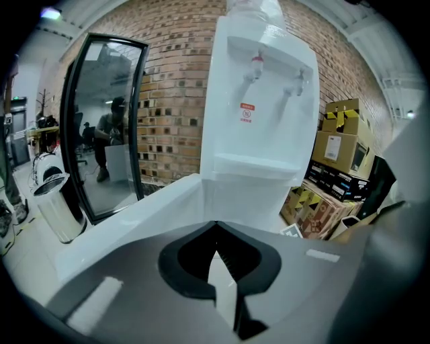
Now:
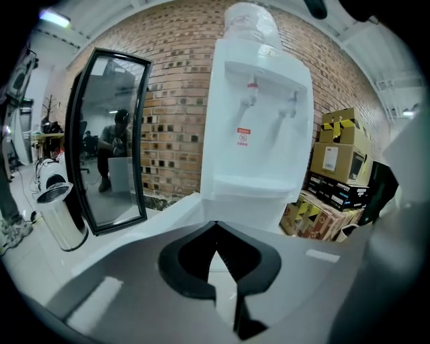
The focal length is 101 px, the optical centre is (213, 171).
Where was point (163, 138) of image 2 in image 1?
[161, 123]
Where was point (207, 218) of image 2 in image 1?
[208, 200]
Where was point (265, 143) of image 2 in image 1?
[270, 121]
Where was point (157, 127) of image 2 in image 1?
[154, 111]
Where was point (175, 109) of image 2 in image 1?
[173, 92]
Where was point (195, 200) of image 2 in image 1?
[193, 181]
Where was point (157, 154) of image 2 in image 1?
[155, 140]
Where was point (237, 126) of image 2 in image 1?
[240, 102]
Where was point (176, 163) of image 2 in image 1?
[174, 148]
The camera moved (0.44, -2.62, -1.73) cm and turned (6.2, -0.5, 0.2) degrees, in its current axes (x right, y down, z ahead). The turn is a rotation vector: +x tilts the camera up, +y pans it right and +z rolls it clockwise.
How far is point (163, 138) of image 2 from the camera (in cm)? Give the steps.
In image 1: (161, 123)
Lens distortion: too large to triangulate
Estimated depth ≈ 61.6 cm
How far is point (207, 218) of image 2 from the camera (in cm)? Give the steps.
In image 1: (208, 200)
Lens distortion: small
With the camera's turn undone = (208, 200) rotated by (-6.2, 0.5, -0.2) degrees = (209, 212)
Parallax in y = 212 - 218 = -6 px, too small to triangulate
Estimated depth ≈ 28.5 cm
